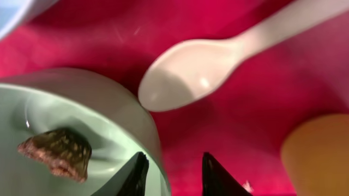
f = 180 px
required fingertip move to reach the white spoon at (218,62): Right: 1 inch, then up: 2 inches, then forward: 1 inch
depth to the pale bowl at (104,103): 3 inches
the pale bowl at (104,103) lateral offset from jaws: Left: 1 inch
